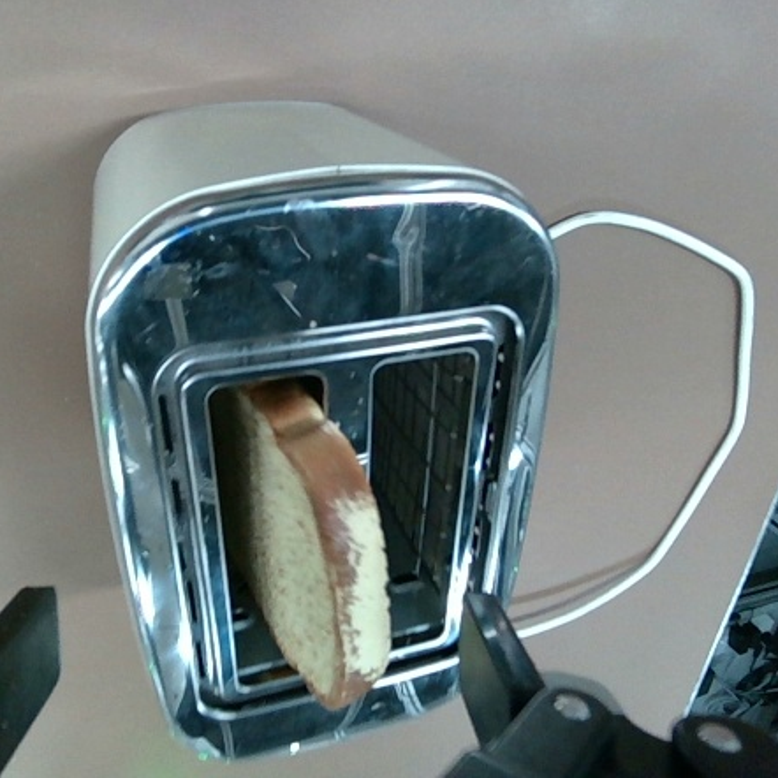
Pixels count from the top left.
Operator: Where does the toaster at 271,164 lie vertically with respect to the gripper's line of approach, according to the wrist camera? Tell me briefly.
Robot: 112 millimeters up.
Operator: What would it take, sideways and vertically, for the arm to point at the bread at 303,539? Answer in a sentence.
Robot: The offset is 9 millimeters right and 1 millimeter up.
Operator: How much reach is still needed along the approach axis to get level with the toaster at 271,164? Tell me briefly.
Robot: 50 millimeters ahead.
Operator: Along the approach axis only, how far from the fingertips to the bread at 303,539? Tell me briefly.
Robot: 41 millimeters from the fingertips.
